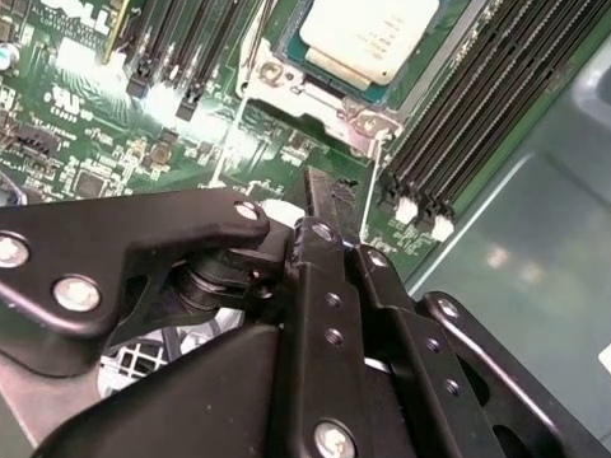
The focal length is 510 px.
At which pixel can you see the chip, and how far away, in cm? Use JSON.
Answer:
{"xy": [373, 5], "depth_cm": 18.8}

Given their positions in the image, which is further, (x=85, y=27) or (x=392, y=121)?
(x=392, y=121)

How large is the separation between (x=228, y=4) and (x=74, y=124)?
0.274ft

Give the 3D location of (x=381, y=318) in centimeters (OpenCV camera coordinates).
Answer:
(1.6, 1.9, 10.7)

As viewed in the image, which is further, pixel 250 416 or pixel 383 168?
pixel 383 168

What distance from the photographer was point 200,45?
19.6 centimetres

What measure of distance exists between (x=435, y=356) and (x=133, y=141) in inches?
6.70

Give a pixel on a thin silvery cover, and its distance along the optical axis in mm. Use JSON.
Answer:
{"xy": [316, 98], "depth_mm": 206}

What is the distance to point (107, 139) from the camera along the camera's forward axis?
21.5 cm

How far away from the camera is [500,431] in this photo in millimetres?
105

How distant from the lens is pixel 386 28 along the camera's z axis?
0.192 meters

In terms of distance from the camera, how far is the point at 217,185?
0.759 ft

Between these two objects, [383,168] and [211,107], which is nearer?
[211,107]

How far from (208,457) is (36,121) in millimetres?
195

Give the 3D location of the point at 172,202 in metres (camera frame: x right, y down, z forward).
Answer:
(-0.027, -0.005, 0.102)

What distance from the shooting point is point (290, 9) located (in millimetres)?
192

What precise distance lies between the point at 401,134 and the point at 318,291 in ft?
0.474

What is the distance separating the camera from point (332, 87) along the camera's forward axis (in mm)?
207

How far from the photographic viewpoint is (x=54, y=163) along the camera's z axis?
220 millimetres
